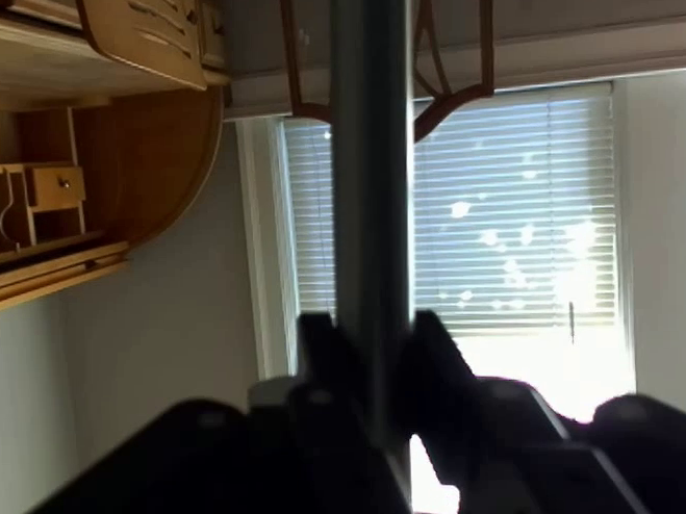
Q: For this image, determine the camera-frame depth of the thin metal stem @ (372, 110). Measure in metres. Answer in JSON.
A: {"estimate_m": 0.15}
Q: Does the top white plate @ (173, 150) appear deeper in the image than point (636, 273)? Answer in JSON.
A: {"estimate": null}
